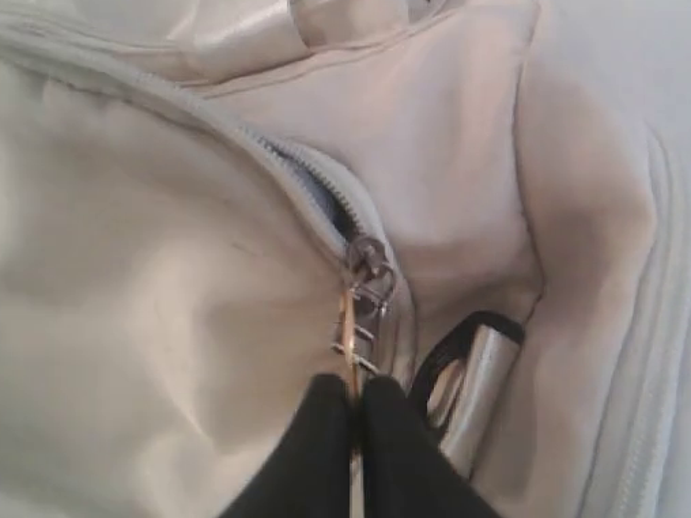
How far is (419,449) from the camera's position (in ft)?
0.299

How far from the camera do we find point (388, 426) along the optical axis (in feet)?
0.321

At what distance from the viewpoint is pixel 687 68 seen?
1.068 feet

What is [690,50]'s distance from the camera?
327mm

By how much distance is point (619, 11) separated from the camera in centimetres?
33.7

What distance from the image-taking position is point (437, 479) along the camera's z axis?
3.29 inches

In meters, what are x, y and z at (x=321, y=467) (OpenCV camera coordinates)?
(-0.003, 0.027, 0.086)

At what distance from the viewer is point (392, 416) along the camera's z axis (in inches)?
3.99

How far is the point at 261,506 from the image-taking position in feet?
0.254

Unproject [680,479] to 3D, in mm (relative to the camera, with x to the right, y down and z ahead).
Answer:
(145, 95, 292)

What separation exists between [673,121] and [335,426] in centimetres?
28.8

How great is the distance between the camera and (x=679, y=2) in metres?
0.332

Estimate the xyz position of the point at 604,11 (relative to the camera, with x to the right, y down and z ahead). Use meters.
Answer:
(0.130, -0.125, 0.338)
